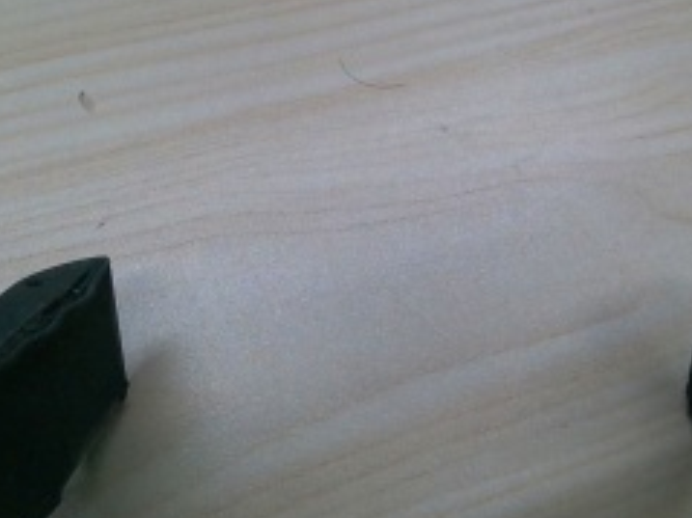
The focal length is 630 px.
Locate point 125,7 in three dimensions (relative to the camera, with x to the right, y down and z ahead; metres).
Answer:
(-0.047, -0.054, 0.136)

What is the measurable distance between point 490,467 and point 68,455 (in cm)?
5.7

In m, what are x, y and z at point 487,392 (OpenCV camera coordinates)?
(0.022, 0.020, 0.096)

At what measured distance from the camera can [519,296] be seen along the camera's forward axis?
103mm

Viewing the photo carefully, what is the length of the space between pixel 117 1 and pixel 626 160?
111 millimetres

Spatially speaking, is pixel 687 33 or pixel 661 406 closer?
pixel 661 406

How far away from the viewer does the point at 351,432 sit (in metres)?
0.09

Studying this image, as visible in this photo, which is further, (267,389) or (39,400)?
(267,389)

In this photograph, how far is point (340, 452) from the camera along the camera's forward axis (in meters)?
0.09

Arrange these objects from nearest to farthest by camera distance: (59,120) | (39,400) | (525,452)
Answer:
(39,400) < (525,452) < (59,120)

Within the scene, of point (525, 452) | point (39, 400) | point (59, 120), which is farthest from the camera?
point (59, 120)

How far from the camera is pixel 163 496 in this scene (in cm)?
8.9

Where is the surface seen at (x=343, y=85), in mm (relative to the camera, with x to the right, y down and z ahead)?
(-1, -34, 125)

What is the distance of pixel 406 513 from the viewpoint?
0.09m

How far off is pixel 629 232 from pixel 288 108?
67mm

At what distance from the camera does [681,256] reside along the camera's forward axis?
10.6 centimetres

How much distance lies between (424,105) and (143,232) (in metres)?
0.06

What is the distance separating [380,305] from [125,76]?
0.232ft

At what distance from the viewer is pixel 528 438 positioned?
0.304 ft

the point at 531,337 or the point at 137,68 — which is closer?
the point at 531,337

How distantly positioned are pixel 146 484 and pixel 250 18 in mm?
94

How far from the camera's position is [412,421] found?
0.308ft

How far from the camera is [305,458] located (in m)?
0.09
